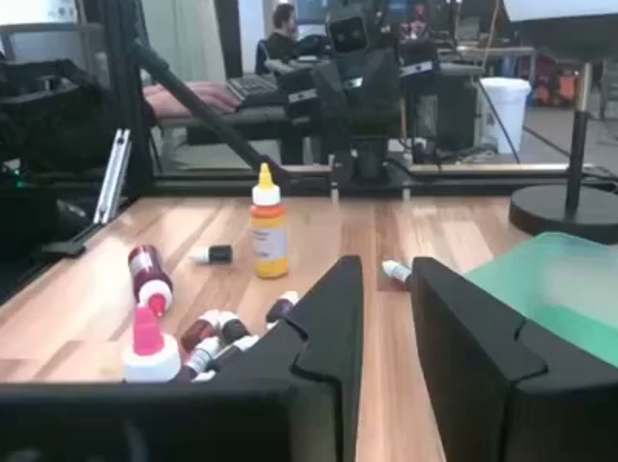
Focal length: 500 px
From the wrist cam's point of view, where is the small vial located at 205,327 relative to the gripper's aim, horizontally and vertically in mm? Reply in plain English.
Translate 121mm left and 196mm down.
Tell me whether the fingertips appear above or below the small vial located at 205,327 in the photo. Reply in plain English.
In the photo, the fingertips are above the small vial located at 205,327.
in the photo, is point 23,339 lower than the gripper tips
Yes.
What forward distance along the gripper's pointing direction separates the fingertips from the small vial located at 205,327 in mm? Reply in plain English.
251mm along the approach axis.
